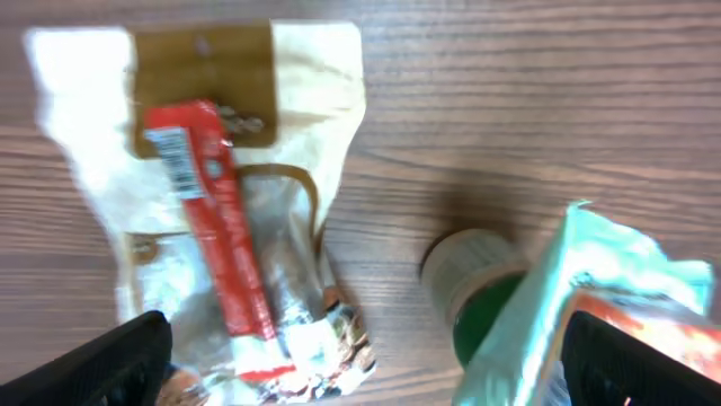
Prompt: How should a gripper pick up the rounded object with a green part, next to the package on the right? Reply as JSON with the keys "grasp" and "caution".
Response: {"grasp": "Close the fingers gently around its rounded sides", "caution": "Avoid catching the package that overlaps it"}

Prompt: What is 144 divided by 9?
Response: 144 divided by 9 is 16.

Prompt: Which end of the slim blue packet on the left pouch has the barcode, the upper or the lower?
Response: The barcode is at the upper end, but the slim packet is red rather than blue.

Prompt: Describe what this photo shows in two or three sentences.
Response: A few packaged items are on a brown wood-grain surface, seen between two dark gripper fingers. On the left is a pale, partly see-through pouch with a slim red packet lying on it. On the right, a mint-green package with orange and pink areas overlaps a rounded white and green object.

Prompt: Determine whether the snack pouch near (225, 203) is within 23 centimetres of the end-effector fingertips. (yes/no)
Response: Yes

